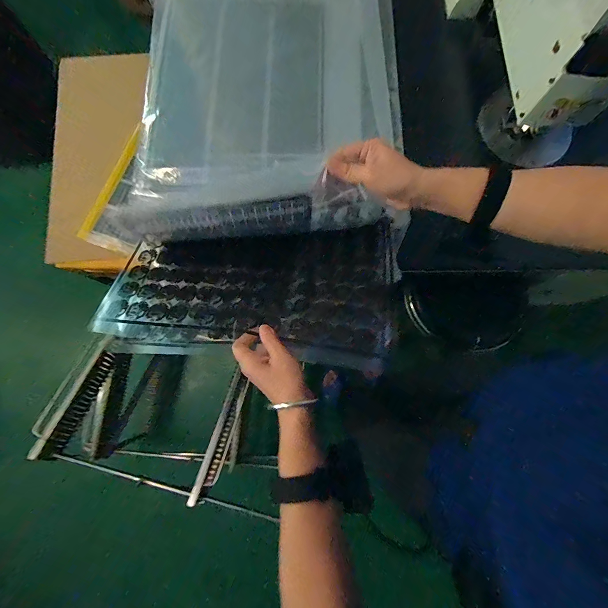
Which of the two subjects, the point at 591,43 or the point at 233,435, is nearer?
the point at 591,43

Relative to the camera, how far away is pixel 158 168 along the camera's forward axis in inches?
20.95

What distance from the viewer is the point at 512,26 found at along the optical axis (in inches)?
21.10

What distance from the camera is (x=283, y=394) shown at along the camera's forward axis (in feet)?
1.049

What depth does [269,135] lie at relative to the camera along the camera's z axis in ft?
1.790

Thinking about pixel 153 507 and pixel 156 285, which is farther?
pixel 153 507

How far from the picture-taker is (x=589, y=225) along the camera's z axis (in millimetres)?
289

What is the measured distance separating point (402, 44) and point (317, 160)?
0.420 m

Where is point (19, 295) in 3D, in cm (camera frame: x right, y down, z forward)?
(-98.7, -2.8, 100.7)

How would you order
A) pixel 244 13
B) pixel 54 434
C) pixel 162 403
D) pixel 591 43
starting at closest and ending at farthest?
pixel 591 43 → pixel 244 13 → pixel 54 434 → pixel 162 403

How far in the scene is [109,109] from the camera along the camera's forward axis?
2.830ft

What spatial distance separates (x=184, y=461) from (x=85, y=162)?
0.950 m

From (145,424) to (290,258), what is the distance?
89.7cm

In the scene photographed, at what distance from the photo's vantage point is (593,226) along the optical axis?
0.287 metres

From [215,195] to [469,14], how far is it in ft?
2.221

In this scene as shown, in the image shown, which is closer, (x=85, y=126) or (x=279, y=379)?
(x=279, y=379)

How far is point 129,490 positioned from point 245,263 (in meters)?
0.641

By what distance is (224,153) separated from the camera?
539mm

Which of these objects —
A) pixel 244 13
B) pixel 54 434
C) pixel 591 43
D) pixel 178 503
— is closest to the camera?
pixel 591 43

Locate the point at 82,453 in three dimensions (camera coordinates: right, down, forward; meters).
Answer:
(-0.622, 0.420, 0.816)

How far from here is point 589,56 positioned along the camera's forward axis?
412 millimetres

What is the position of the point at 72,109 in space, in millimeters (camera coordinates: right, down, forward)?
(-643, -541, 806)

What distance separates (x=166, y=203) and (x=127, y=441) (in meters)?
0.809
